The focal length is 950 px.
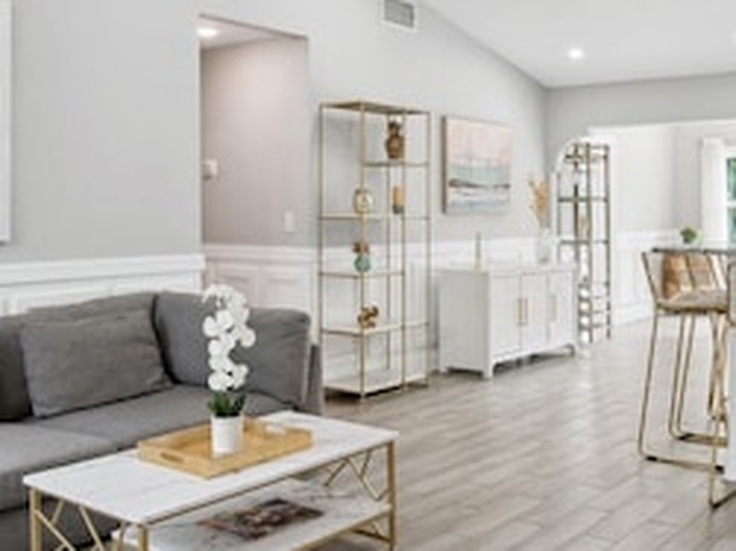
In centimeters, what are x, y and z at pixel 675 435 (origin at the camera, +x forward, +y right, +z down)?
(519, 171, 89)

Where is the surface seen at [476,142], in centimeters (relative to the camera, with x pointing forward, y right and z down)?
(802, 93, -114)

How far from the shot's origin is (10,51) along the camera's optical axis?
4.68 meters

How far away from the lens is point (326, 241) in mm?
6785

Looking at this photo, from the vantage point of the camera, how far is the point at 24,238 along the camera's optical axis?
15.8ft

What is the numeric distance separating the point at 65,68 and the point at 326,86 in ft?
6.90

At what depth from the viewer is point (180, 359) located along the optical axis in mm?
4651

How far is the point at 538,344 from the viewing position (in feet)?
26.0

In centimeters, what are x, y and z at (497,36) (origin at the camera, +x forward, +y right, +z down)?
(795, 110, -202)

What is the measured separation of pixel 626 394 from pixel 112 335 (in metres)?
3.79

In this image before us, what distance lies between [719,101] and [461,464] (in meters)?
4.95

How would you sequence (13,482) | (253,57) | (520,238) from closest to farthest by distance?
(13,482) → (253,57) → (520,238)

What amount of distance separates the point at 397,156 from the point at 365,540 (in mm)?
3824

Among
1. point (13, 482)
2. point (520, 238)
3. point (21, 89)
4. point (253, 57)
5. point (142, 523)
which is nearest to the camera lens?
point (142, 523)

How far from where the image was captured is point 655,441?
5.20 meters

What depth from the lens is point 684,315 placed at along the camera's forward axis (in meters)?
4.81

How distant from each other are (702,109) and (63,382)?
20.7ft

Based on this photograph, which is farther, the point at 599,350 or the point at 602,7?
the point at 599,350

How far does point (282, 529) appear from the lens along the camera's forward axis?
10.6ft

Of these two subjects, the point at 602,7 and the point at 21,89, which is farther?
the point at 602,7

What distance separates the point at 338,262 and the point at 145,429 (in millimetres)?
3168

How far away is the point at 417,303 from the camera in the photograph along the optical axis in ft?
24.6

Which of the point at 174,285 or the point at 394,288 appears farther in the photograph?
the point at 394,288
